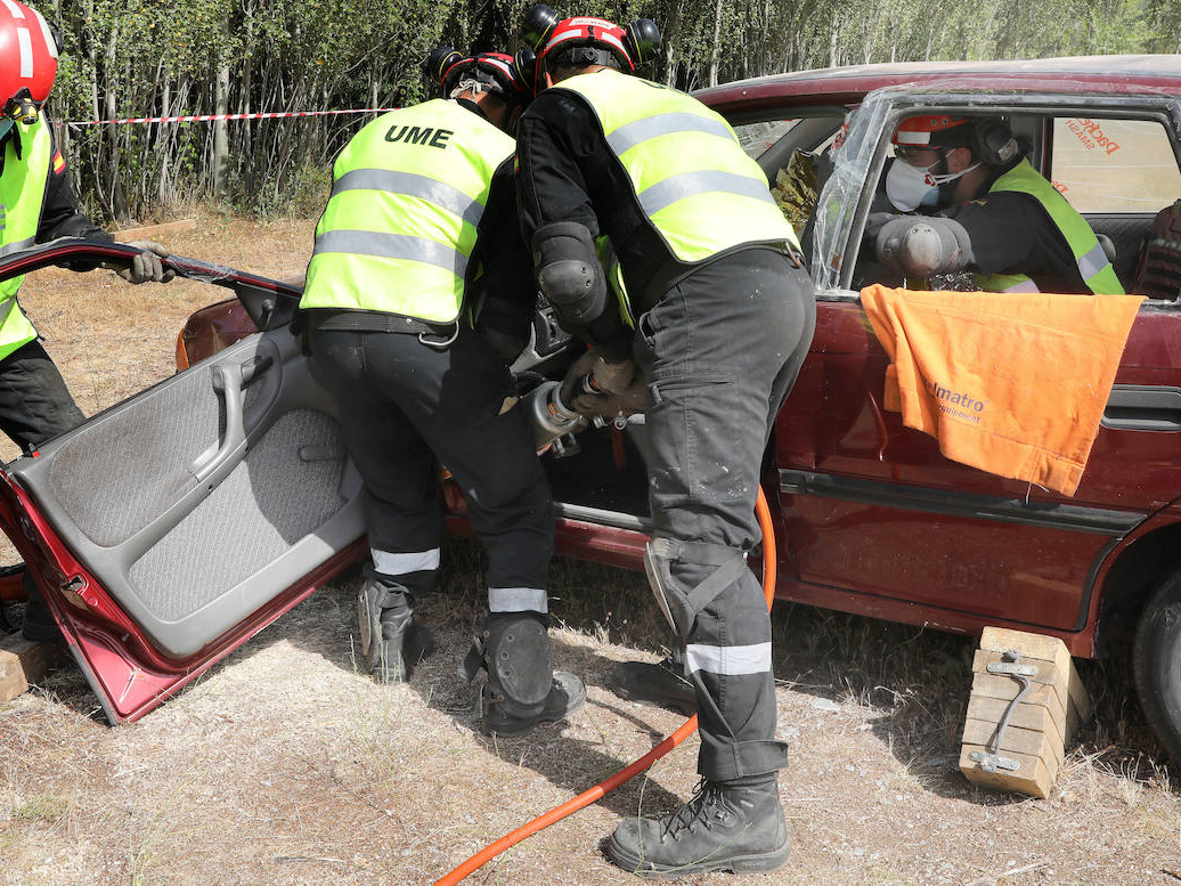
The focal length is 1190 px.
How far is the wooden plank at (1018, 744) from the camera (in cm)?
271.1
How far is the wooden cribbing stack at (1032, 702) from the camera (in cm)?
272.9
